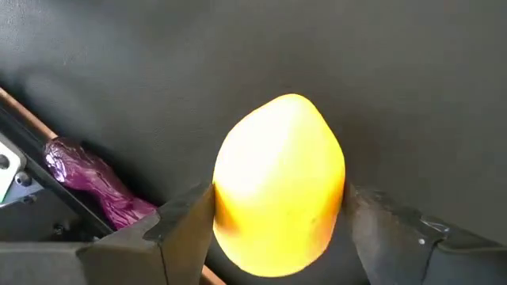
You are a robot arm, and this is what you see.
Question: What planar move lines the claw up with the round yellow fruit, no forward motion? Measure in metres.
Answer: Left 0.002 m and up 0.014 m

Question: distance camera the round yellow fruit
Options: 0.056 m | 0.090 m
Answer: 0.090 m

